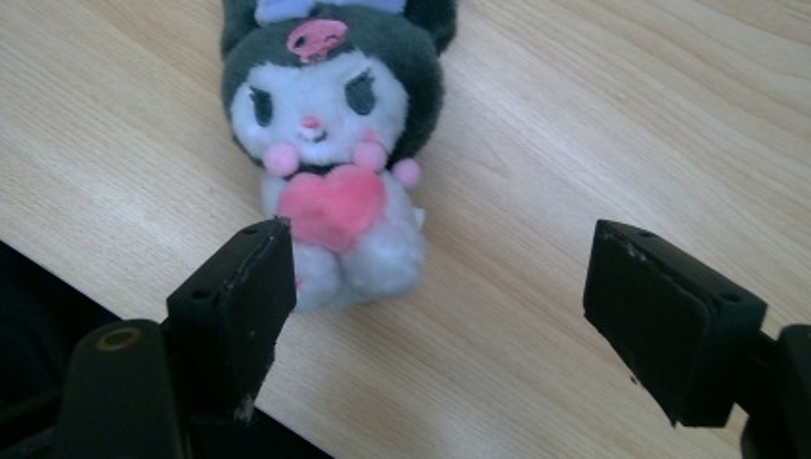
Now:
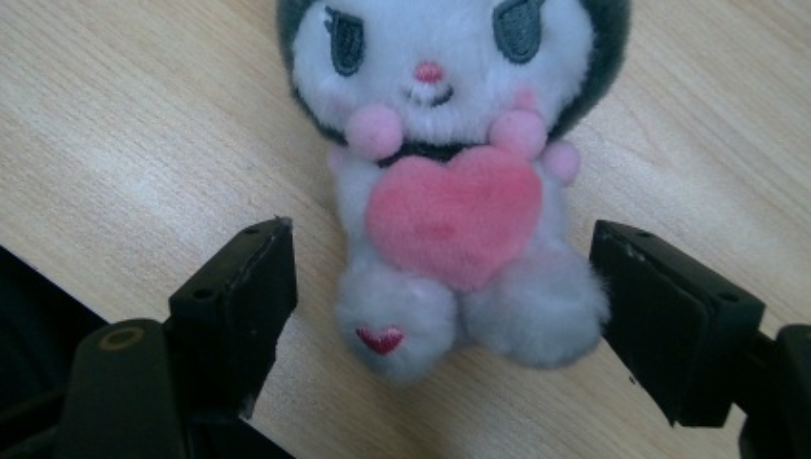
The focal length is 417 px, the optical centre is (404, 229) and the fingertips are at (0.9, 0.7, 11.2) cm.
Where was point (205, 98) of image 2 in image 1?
[177, 143]
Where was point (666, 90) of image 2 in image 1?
[508, 124]
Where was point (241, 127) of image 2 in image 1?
[204, 162]
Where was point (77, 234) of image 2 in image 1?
[84, 245]
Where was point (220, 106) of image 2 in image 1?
[188, 148]
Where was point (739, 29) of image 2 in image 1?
[552, 79]
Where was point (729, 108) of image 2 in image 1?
[550, 131]
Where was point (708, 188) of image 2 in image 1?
[538, 186]
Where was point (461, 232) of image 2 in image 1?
[329, 214]
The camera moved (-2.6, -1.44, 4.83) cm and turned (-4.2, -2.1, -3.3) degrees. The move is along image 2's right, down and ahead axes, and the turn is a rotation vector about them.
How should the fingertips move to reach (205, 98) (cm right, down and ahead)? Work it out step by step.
Match in image 1: (177, 143)
Lens distortion: small
Without the rotation = (177, 143) rotated by (4.2, 2.1, 3.3) degrees = (199, 100)
Disparity in x = 199 − 205 = -6 px, too small to triangulate
Depth by eye ≈ 11.8 cm
Right of the camera = (x − centre x) × depth / focal length = (205 − 404) × 11.8 / 417 = -5.6 cm
Down from the camera = (y − centre y) × depth / focal length = (98 − 229) × 11.8 / 417 = -3.7 cm
Offset = (right, down, depth) − fingertips = (-5.6, -3.7, 11.8) − (0.9, 0.7, 11.2) = (-6.5, -4.4, 0.6) cm
Would closing now pinch that exact spot? no
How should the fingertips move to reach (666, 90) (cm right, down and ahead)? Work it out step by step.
Match in image 1: (508, 124)
Lens distortion: small
Without the rotation = (508, 124) rotated by (4.2, 2.1, 3.3) degrees = (534, 96)
Disparity in x = 534 − 666 = -132 px
Pixels from centre = 534 − 404 = 130 px
Depth = (focal length × move right − pixels from centre × move ahead) / disparity = (417 × (-2.6) − 130 × 4.83) / (-132) = (-1084.2 − 627.9) / (-132) = -1712.1 / (-132) = 13.0 cm
Right of the camera = (x − centre x) × depth / focal length = (666 − 404) × 13.0 / 417 = 8.2 cm
Down from the camera = (y − centre y) × depth / focal length = (90 − 229) × 13.0 / 417 = -4.3 cm
Offset = (right, down, depth) − fingertips = (8.2, -4.3, 13.0) − (0.9, 0.7, 11.2) = (7.3, -5.0, 1.8) cm
Would closing now pinch that exact spot? no
